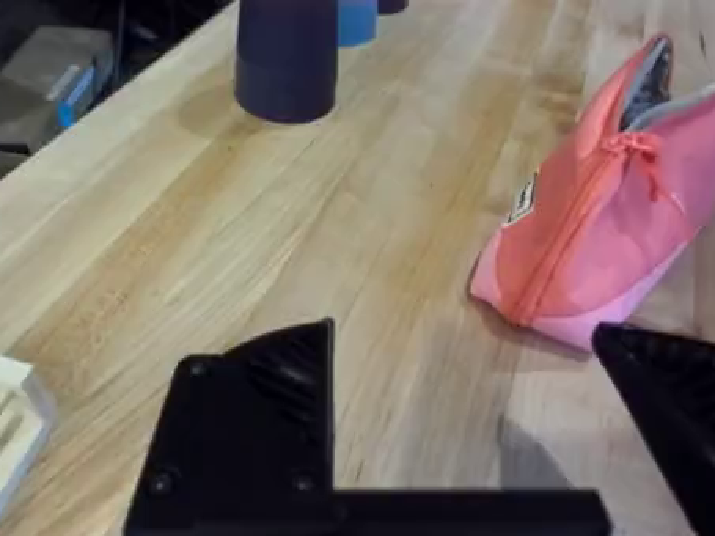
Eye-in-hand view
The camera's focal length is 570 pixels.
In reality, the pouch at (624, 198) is 9.1 cm wide.
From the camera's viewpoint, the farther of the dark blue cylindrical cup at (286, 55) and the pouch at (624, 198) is the dark blue cylindrical cup.
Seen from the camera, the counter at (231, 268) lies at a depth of 31.8 cm.
